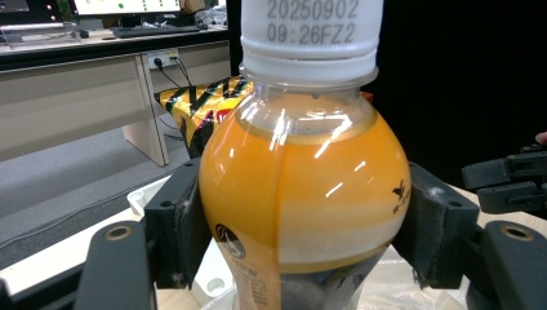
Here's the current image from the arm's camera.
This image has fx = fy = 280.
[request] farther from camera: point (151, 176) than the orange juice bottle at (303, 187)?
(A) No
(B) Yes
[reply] B
